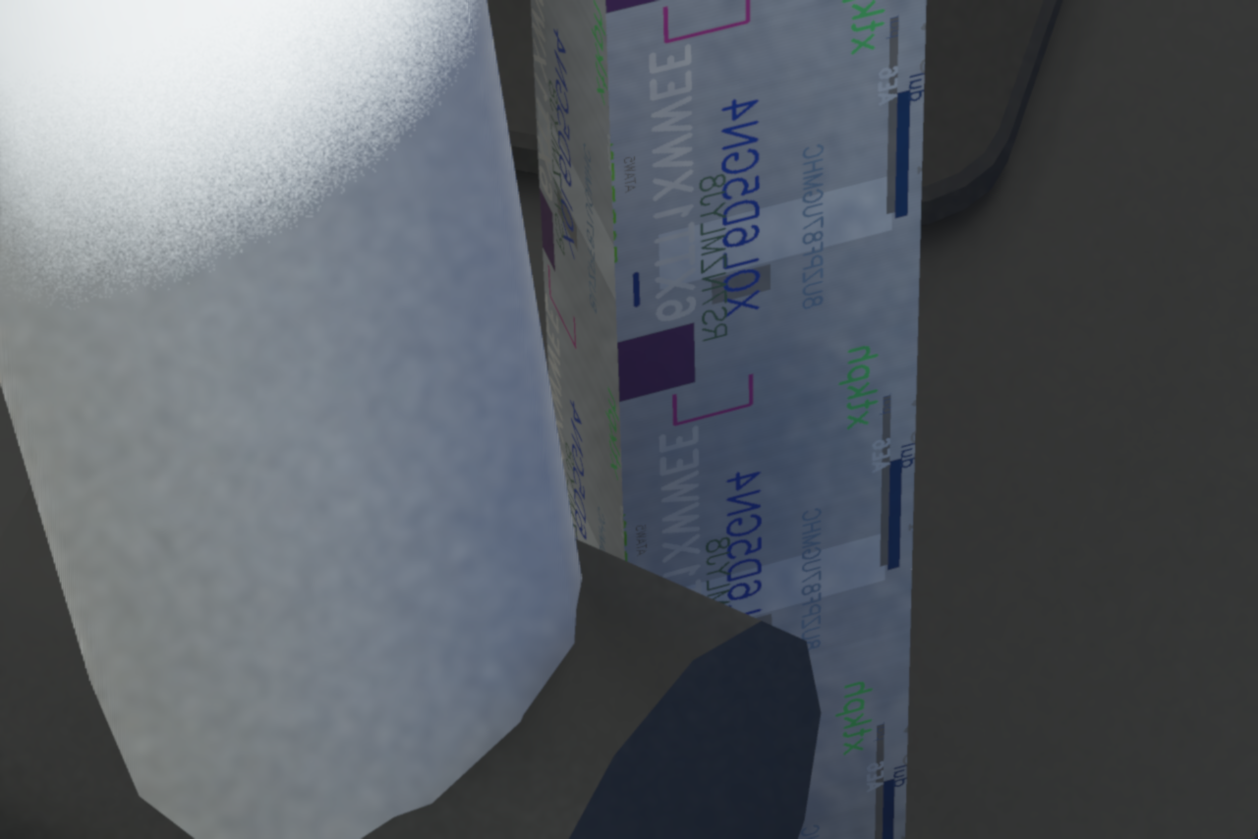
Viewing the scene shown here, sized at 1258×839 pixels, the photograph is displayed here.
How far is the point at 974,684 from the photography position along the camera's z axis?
861 millimetres

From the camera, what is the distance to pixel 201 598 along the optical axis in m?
0.62

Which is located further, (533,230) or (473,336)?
(533,230)

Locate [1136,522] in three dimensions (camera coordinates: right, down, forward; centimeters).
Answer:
(9.0, 1.8, 88.7)

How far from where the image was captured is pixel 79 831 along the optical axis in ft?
2.23

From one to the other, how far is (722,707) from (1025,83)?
0.30 metres

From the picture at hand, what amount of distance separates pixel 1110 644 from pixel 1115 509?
3.3cm

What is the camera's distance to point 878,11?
70.4cm

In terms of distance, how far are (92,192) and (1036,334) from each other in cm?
38.6

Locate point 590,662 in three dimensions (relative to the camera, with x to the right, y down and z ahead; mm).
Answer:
(-5, 32, 665)

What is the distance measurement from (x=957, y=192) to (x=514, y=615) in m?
0.31

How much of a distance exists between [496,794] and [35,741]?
2.71 inches

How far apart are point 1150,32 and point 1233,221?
56mm

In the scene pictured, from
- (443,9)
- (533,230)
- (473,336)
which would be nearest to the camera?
(443,9)

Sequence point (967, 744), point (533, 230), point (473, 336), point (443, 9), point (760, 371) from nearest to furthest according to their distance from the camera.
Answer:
point (443, 9)
point (473, 336)
point (760, 371)
point (967, 744)
point (533, 230)

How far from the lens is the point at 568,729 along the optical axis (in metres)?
0.66

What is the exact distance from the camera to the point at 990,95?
3.130ft

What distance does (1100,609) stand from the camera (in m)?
0.87

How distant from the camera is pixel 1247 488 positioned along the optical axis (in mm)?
893

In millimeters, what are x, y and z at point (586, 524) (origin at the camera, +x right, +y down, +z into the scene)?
(-7, 16, 785)

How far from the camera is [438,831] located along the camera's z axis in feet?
2.15

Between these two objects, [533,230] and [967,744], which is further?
[533,230]
